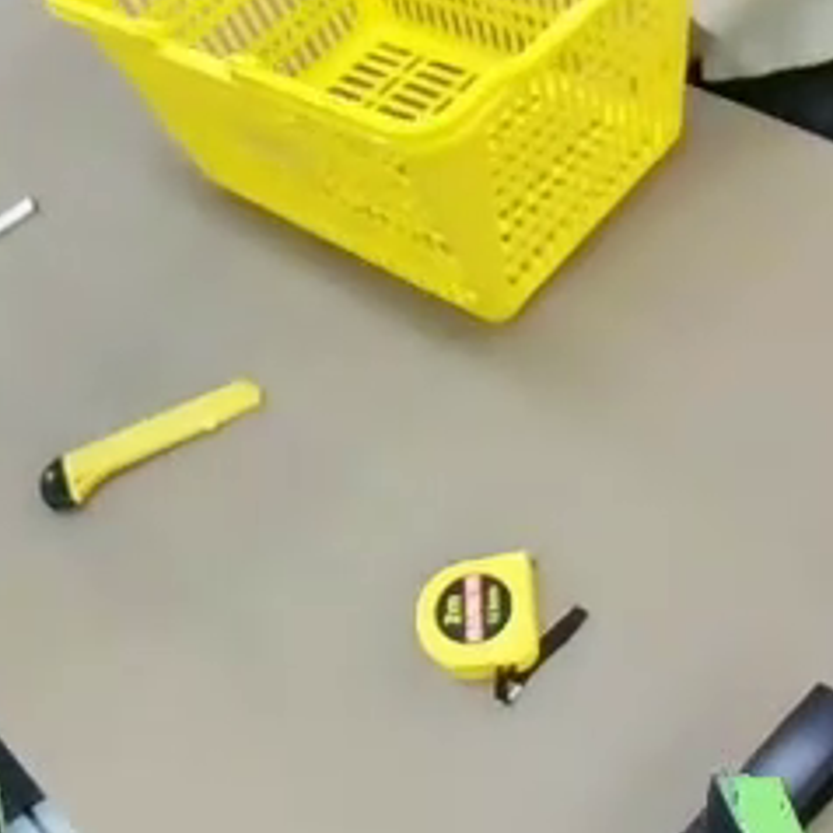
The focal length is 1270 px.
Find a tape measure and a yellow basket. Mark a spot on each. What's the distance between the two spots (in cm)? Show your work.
Tape measure: pixel (477, 631), depth ≈ 60.5 cm
Yellow basket: pixel (400, 19), depth ≈ 91.1 cm
Gap across the image ≈ 39.9 cm
Depth gap = 91.1 − 60.5 = 30.6 cm
Straight-line distance = √(gap across the image² + depth gap²) = √(39.9² + 30.6²) = 50.3 cm
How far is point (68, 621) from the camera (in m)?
0.705
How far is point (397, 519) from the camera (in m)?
0.680
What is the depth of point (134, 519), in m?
0.735
